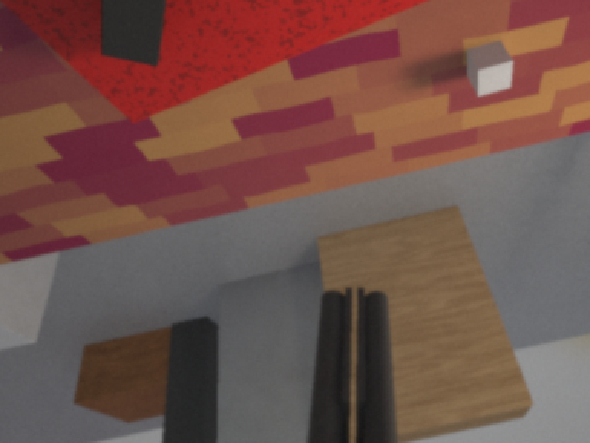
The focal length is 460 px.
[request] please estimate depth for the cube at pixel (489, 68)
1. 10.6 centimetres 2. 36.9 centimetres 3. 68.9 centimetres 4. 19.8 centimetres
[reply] 2.
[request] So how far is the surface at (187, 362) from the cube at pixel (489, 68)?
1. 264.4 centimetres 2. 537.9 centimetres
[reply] 1.
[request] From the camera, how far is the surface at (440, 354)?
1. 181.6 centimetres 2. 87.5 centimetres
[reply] 1.
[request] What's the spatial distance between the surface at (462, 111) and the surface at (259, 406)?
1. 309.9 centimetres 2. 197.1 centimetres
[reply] 2.
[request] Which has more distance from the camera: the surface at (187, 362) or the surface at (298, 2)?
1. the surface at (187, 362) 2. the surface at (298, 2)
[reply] 1.
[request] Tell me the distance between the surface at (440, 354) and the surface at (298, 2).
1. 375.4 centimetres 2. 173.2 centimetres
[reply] 2.
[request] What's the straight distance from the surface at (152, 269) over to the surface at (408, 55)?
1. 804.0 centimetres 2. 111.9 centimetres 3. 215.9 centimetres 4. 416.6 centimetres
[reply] 3.
